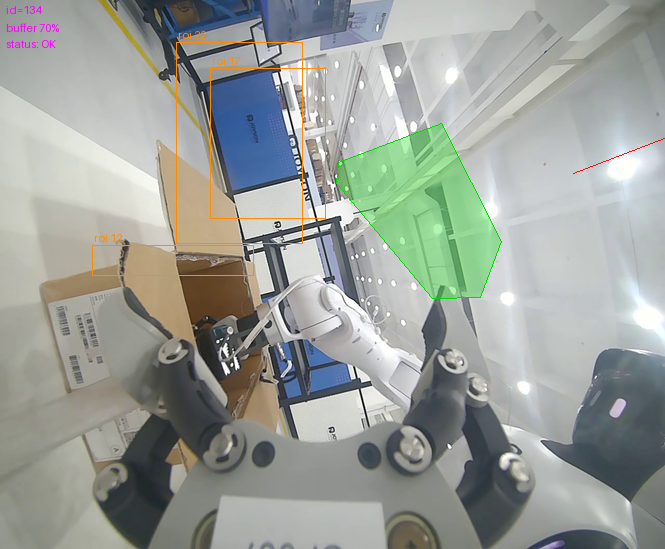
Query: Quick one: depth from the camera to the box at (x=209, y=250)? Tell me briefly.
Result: 0.35 m.
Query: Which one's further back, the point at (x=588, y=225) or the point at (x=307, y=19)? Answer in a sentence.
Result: The more distant is the point at (x=588, y=225).
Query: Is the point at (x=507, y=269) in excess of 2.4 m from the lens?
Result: yes
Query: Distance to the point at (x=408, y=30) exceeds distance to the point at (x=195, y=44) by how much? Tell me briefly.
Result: Looks like 0.50 m.
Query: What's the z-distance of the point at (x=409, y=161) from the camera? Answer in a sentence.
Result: It's roughly 5.78 m from the lens.
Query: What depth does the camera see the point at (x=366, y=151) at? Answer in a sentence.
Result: It's 6.46 m away.
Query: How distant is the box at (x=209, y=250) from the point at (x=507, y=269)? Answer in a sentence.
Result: I get 5.47 m.
